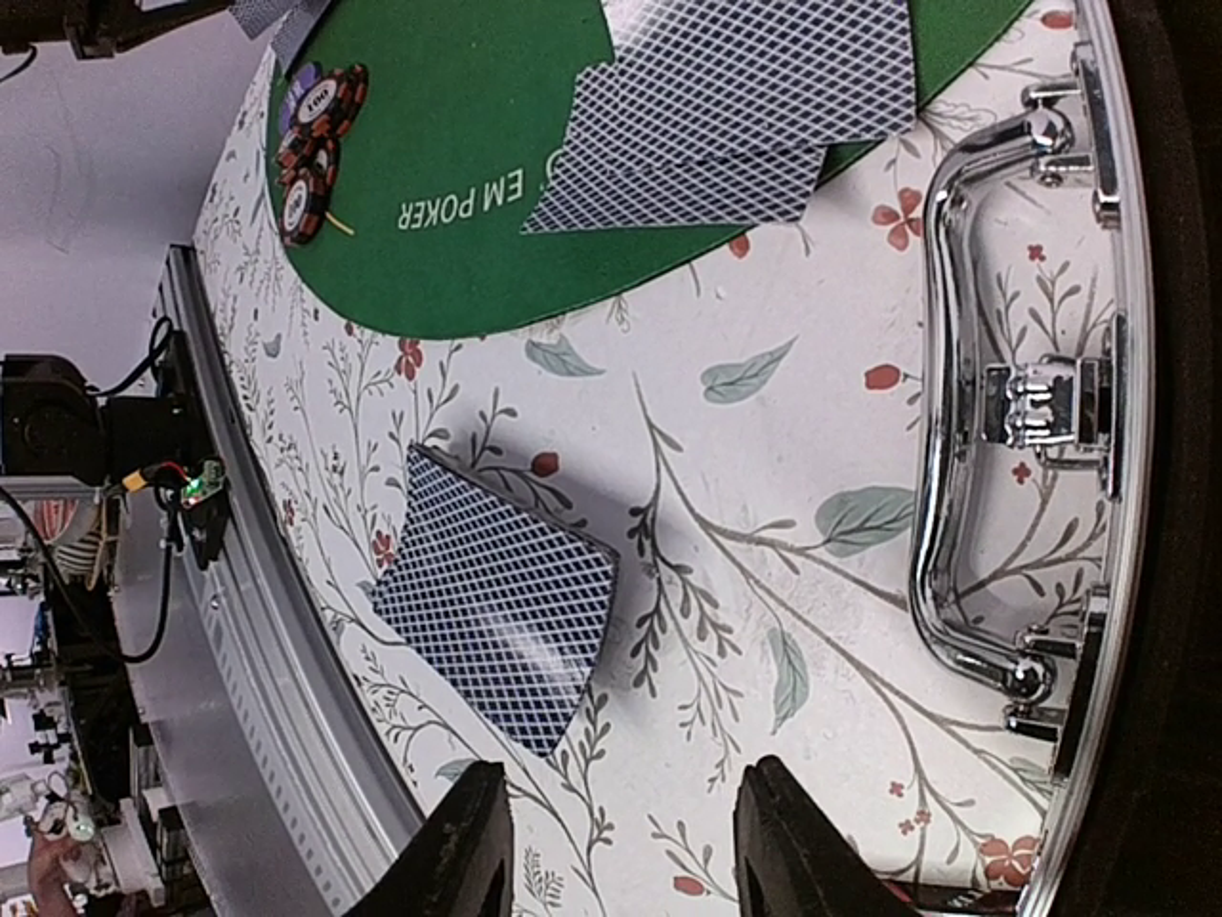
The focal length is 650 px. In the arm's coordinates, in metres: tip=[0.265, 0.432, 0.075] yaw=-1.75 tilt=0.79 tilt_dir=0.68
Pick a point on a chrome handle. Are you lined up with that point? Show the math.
Chrome handle: pixel (949, 383)
Going straight down, the gripper lands at: (788, 681)
Offset right in the image ≈ 0.040 m
Offset up in the image ≈ 0.066 m
Image right, in the arm's axes = (cos(yaw), sin(yaw)) = (cos(-1.75), sin(-1.75)) = (-0.178, -0.984)
Image up, in the arm's axes = (-sin(yaw), cos(yaw)) = (0.984, -0.178)
Move = offset right · image right + offset up · image up = 0.040 · (-0.178, -0.984) + 0.066 · (0.984, -0.178) = (0.058, -0.051) m
Goal = tip + move = (0.265, 0.432) + (0.058, -0.051) = (0.323, 0.381) m
Distance to move = √(0.058² + (-0.051)²) = 0.077 m
Lined up (within 0.02 m)? 0.077 ≥ 0.02, so no
